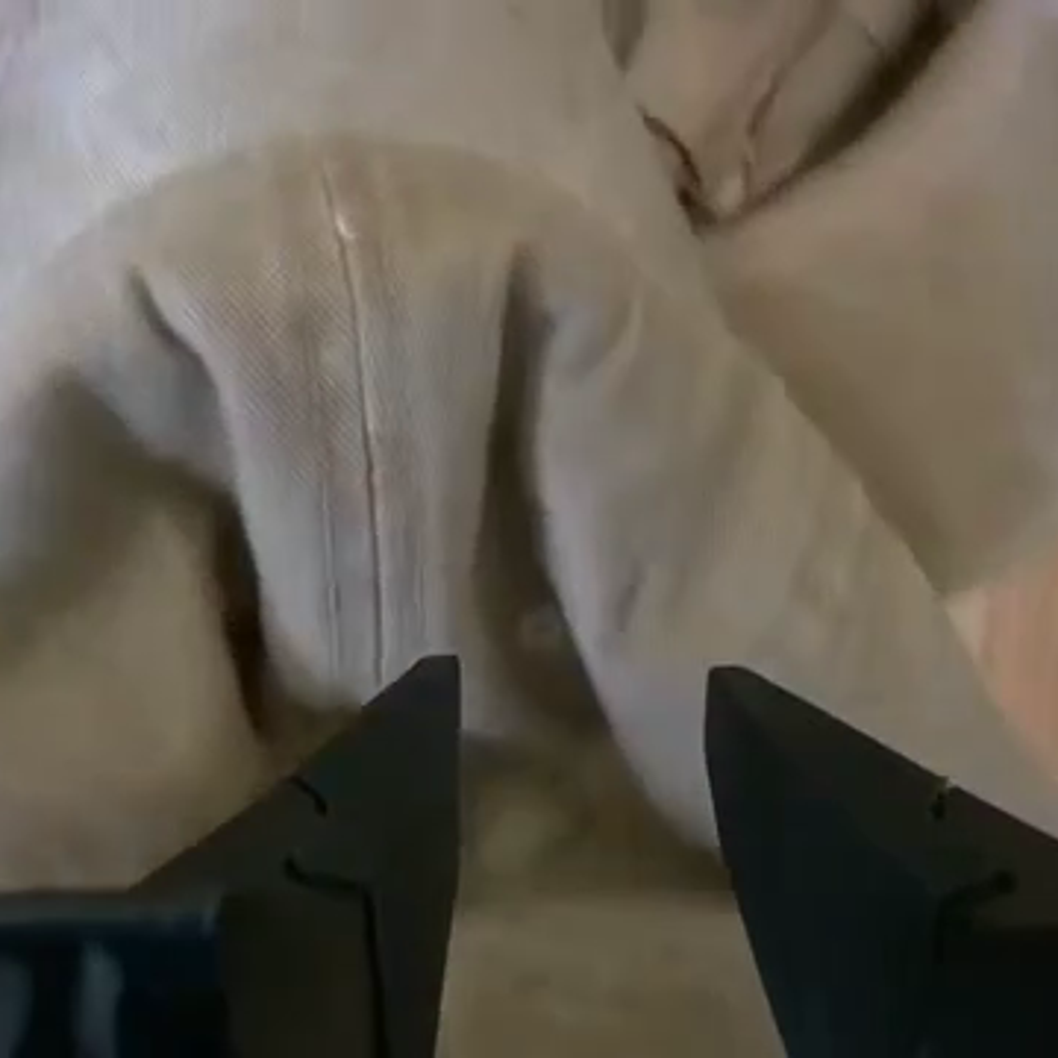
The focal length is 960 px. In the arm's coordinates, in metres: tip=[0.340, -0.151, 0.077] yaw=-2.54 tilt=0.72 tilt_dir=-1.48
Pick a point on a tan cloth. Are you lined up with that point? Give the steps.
Tan cloth: pixel (342, 398)
Where the gripper would land if it went straight down: (395, 742)
Offset right in the image: about -0.029 m
Offset up in the image: about 0.038 m
Image right, in the arm's axes = (cos(yaw), sin(yaw)) = (cos(-2.54), sin(-2.54)) = (-0.824, -0.566)
Image up, in the arm's axes = (-sin(yaw), cos(yaw)) = (0.566, -0.824)
Move = offset right * image right + offset up * image up = -0.029 * (-0.824, -0.566) + 0.038 * (0.566, -0.824) = (0.045, -0.015) m
New position = tip + move = (0.340, -0.151) + (0.045, -0.015) = (0.385, -0.166) m
Distance to move = sqrt(0.045^2 + (-0.015)^2) = 0.047 m
Lined up (within 0.02 m)? 0.047 >= 0.02, so no
